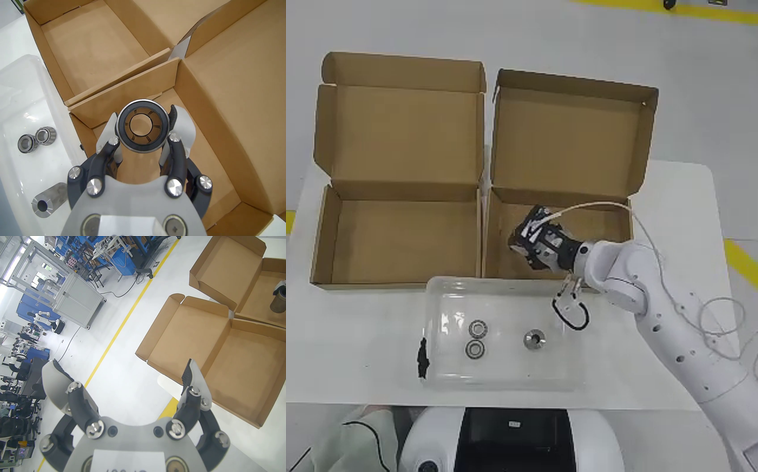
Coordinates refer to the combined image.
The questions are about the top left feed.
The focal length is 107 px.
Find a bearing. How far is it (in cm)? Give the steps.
Pixel: (123, 129)
Edge pixels: (135, 151), (151, 100)
Span in pixels = √((151 - 135)² + (151 - 100)²) = 53 px
Real span ≈ 5.1 cm
Depth = focal length · real span / span in pixels = 107 · 5.1 / 53 = 10.3 cm
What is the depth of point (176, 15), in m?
0.19
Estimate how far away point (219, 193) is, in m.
0.19
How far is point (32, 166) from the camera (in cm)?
20.3
